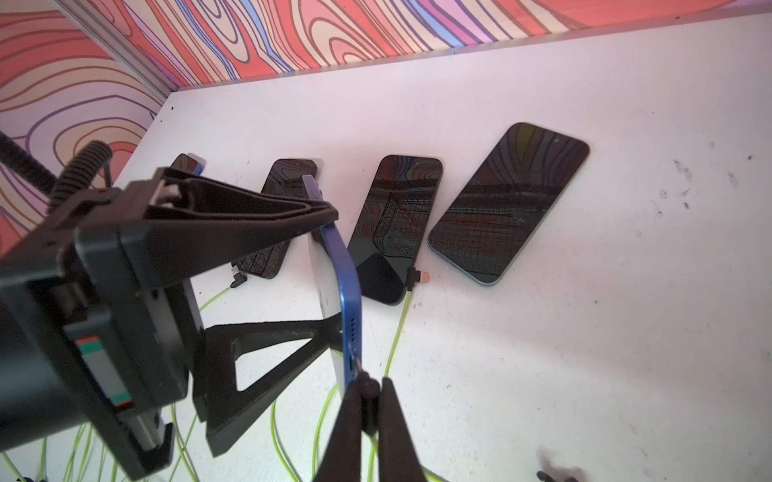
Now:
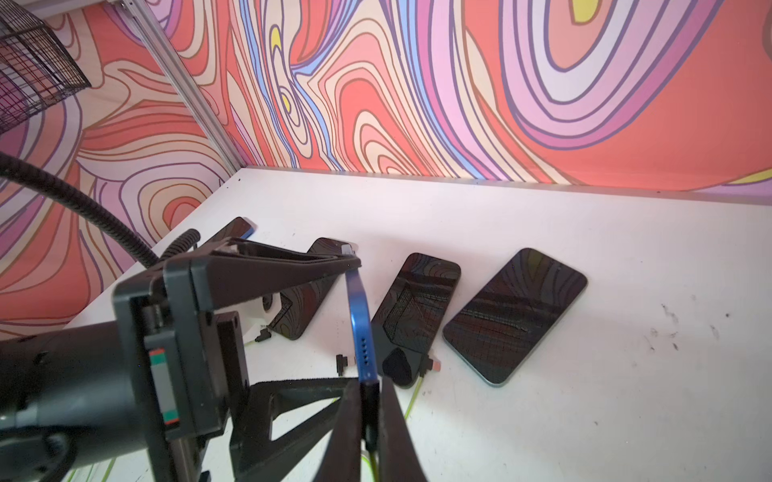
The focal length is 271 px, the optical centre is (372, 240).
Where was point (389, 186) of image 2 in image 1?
[349, 79]
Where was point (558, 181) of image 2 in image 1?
[553, 29]
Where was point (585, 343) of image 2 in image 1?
[585, 221]
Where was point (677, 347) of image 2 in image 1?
[689, 206]
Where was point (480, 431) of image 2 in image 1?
[475, 331]
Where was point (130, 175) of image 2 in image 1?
[32, 126]
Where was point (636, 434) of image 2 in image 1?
[638, 304]
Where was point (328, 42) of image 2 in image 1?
out of view
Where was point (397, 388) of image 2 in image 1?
[386, 305]
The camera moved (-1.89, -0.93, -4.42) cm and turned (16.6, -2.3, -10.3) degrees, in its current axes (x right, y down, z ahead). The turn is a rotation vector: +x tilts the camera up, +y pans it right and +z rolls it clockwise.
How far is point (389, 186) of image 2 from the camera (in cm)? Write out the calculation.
Same point in image 1: (349, 79)
Lens distortion: small, but non-square pixels can throw off triangulation
Depth by eye ≈ 49.6 cm
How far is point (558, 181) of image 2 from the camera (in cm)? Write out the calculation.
Same point in image 1: (553, 29)
Lens distortion: small, but non-square pixels can throw off triangulation
Depth by eye ≈ 40.8 cm
